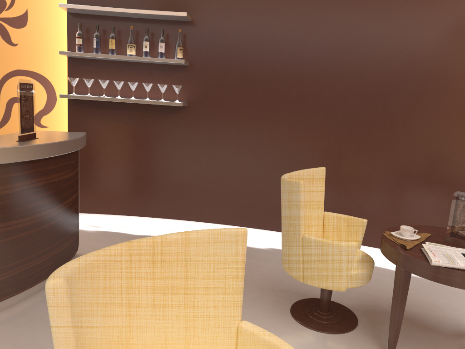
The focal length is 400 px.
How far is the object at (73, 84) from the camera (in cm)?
417.7
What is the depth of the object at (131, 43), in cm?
411.9
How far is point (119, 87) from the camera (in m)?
4.133
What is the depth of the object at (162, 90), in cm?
420.2
